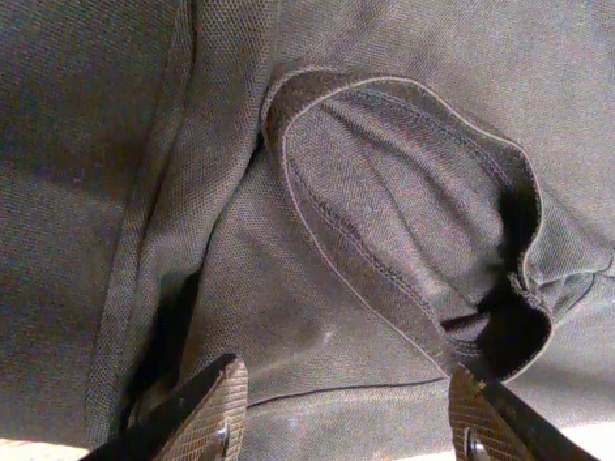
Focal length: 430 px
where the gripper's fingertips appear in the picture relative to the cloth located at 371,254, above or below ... below
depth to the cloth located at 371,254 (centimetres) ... 14.9
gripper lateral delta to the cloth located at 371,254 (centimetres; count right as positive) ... +0.8
